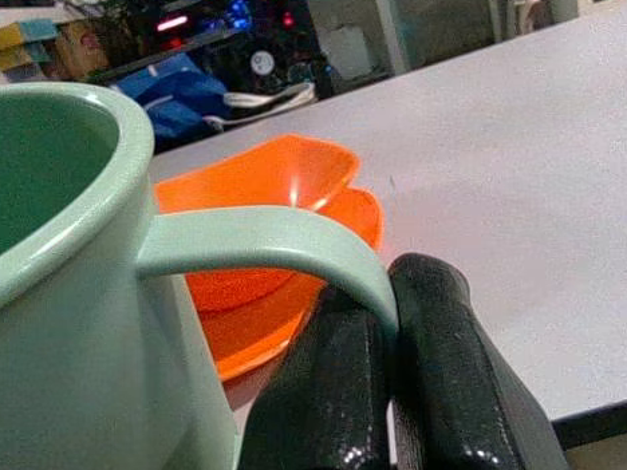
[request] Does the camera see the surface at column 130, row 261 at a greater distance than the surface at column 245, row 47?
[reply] Nope.
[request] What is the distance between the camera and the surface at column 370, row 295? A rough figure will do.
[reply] 7cm or so.
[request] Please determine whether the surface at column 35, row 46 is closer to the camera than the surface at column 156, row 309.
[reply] Nope.
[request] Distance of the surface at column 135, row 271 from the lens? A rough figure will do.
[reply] Maybe 8cm.
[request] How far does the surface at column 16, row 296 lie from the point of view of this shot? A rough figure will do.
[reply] I'd estimate 6cm.
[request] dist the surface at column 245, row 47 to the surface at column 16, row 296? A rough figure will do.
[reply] It's about 110cm.
